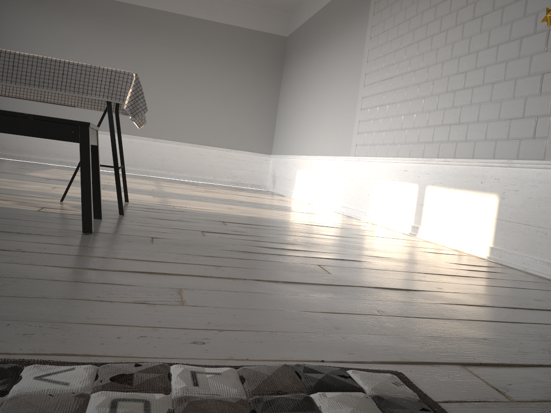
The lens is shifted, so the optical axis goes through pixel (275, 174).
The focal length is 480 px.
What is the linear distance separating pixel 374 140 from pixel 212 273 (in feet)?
10.3

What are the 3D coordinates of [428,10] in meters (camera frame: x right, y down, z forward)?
(1.22, -1.31, 3.80)

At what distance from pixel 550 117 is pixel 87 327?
2.47 m

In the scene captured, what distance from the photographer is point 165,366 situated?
762 mm

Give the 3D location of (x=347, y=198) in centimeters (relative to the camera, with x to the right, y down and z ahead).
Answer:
(74, 25, 490)

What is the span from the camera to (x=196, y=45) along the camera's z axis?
768cm

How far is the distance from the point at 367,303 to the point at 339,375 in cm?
64

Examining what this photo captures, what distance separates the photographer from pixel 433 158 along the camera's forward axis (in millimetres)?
3480

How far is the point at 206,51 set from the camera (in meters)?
7.73

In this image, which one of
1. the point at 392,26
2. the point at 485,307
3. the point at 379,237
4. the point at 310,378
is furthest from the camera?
the point at 392,26

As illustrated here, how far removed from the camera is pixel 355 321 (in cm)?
124

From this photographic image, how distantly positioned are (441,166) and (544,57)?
1043mm

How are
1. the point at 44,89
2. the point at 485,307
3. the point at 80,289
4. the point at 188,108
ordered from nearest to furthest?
the point at 80,289 → the point at 485,307 → the point at 44,89 → the point at 188,108

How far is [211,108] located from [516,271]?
5.99m

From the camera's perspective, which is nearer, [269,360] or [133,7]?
[269,360]

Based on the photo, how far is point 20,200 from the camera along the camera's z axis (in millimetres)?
2700

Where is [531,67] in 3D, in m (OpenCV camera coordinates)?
(1.44, -0.60, 2.67)

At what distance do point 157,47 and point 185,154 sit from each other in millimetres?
1735

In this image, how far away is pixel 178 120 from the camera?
7.66 meters

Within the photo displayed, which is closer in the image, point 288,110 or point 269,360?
point 269,360

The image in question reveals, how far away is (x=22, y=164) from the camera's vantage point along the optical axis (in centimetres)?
619

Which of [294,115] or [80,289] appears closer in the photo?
[80,289]

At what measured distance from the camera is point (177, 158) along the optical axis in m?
7.67
